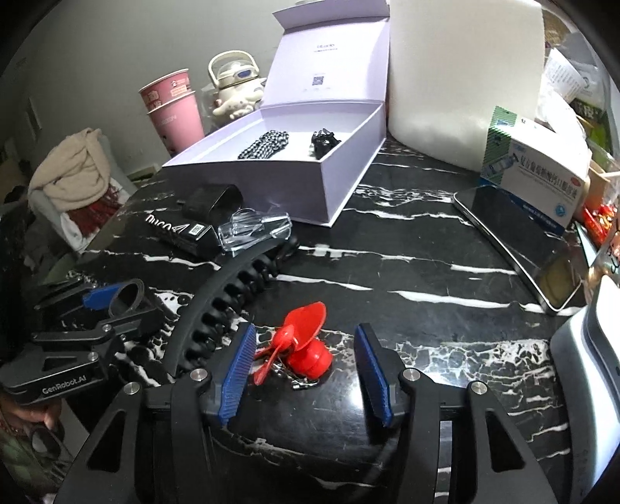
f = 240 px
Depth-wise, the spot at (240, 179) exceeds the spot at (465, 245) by 45 millimeters.
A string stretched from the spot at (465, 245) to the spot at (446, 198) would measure 66 millimeters.
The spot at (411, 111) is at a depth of 246 millimeters.
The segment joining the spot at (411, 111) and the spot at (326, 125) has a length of 141 millimeters.
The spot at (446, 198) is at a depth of 198 millimeters.
